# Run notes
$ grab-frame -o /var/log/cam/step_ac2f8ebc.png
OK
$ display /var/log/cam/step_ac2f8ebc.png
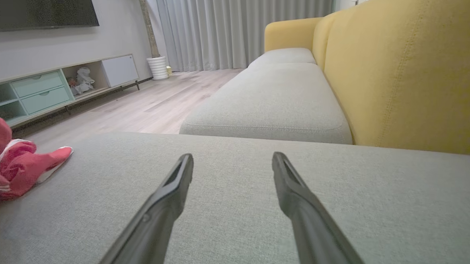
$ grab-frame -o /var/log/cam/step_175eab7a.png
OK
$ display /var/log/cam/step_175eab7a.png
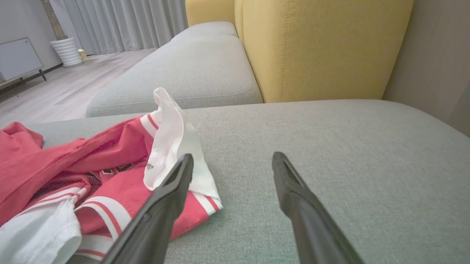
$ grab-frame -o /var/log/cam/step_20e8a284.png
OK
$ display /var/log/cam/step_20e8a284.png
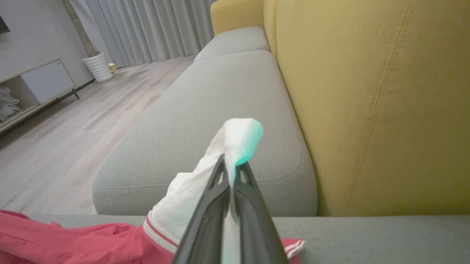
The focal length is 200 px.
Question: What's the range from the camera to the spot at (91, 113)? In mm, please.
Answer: 1913 mm

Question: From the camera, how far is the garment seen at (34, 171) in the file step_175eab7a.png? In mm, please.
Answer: 181 mm

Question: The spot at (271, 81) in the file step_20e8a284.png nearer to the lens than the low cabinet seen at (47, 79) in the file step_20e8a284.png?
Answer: yes

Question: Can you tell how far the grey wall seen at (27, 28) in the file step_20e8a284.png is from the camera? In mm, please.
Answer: 2162 mm

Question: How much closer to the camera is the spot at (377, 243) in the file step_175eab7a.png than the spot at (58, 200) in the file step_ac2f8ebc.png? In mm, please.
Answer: 143 mm

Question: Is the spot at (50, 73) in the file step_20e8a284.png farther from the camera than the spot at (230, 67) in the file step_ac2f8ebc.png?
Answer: no

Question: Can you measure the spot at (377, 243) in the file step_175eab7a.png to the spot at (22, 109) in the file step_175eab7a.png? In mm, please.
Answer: 2418 mm

